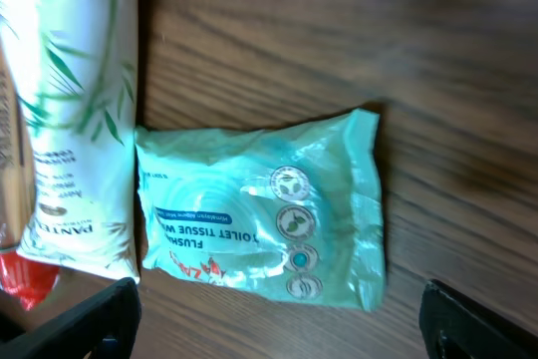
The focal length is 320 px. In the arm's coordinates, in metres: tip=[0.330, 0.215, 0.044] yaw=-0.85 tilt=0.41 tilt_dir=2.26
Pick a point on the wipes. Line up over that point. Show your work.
Wipes: pixel (260, 234)
Going straight down, the gripper lands at: (311, 240)
Offset right in the image ≈ -0.020 m
Offset up in the image ≈ -0.001 m
Image right, in the arm's axes = (cos(yaw), sin(yaw)) = (cos(-0.85), sin(-0.85)) = (0.660, -0.751)
Image up, in the arm's axes = (-sin(yaw), cos(yaw)) = (0.751, 0.660)
Move = offset right × image right + offset up × image up = -0.020 × (0.660, -0.751) + (-0.001) × (0.751, 0.660) = (-0.014, 0.014) m
Goal = tip + move = (0.330, 0.215) + (-0.014, 0.014) = (0.316, 0.229) m
Distance to move = √((-0.014)² + 0.014²) = 0.01980 m
Lined up before moving (within 0.02 m)? 0.01980 < 0.02, so yes
